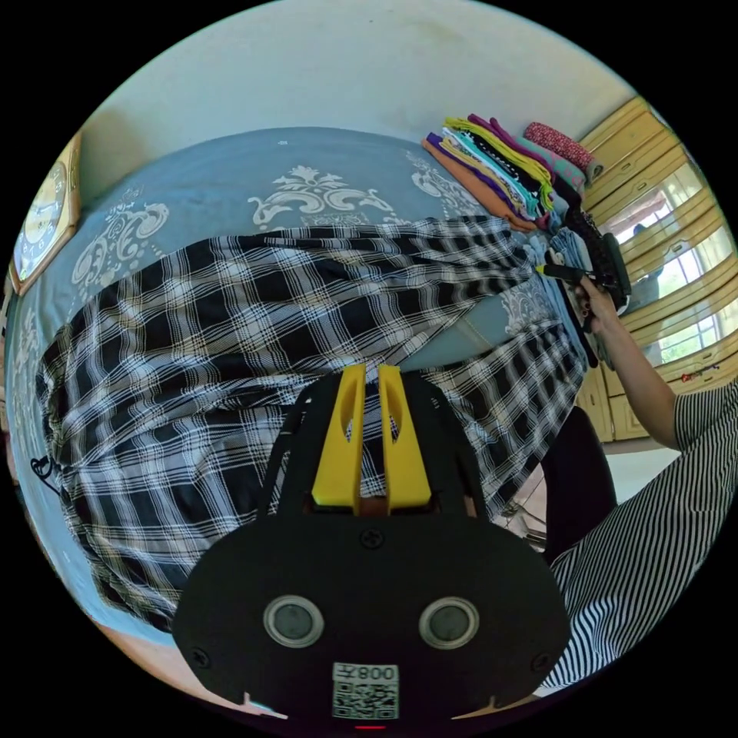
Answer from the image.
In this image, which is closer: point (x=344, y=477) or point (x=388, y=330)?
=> Of point (x=344, y=477) and point (x=388, y=330), the lower depth value goes to point (x=344, y=477).
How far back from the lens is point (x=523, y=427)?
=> In this image, the depth of point (x=523, y=427) is roughly 0.293 meters.
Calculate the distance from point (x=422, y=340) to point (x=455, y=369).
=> The real-world distance between point (x=422, y=340) and point (x=455, y=369) is approximately 0.058 meters.
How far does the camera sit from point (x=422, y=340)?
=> Point (x=422, y=340) lies at roughly 0.271 meters from the camera.
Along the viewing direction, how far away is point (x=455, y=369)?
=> The depth of point (x=455, y=369) is 0.273 meters.
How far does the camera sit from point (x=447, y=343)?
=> The range from the camera to point (x=447, y=343) is 0.284 meters.
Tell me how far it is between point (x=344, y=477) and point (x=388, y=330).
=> distance from point (x=344, y=477) to point (x=388, y=330) is roughly 0.213 meters
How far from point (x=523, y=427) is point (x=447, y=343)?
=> The vector from point (x=447, y=343) to point (x=523, y=427) has a length of 0.190 meters.
